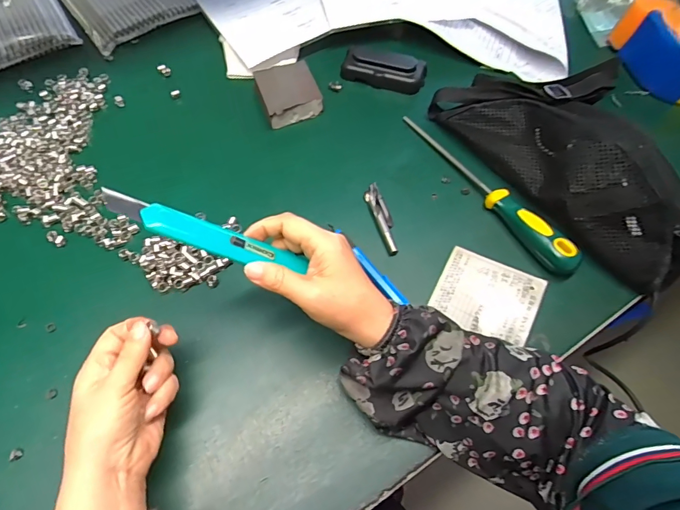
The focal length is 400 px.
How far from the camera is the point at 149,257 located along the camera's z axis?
390 millimetres

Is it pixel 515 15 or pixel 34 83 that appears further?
pixel 515 15

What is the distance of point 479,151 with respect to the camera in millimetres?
469

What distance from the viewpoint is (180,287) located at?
383 mm

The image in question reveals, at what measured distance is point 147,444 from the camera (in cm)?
27.2

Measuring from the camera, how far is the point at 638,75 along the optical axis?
0.559 m

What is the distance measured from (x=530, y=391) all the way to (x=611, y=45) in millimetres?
551

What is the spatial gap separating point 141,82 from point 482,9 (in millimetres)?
528

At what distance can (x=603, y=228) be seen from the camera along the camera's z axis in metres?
0.411

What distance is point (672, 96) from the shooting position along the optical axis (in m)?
0.520

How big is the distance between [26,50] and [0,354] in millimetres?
441

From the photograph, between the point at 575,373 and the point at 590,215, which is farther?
the point at 590,215

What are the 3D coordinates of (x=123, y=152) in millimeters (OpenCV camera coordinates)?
(-264, -125, 469)

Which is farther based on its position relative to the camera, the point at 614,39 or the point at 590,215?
the point at 614,39

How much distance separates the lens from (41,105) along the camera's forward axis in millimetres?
487

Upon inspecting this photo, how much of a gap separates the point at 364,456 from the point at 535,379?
14.4 centimetres

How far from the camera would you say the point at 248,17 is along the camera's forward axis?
57.7cm

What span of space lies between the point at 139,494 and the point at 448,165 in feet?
1.399

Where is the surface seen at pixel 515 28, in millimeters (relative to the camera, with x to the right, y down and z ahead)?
(248, -322, 598)

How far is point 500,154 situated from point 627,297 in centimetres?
18.6

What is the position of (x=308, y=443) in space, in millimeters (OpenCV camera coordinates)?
(-27, 156, 331)

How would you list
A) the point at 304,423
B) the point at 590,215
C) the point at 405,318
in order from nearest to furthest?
the point at 405,318 → the point at 304,423 → the point at 590,215

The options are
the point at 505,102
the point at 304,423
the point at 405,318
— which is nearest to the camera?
the point at 405,318
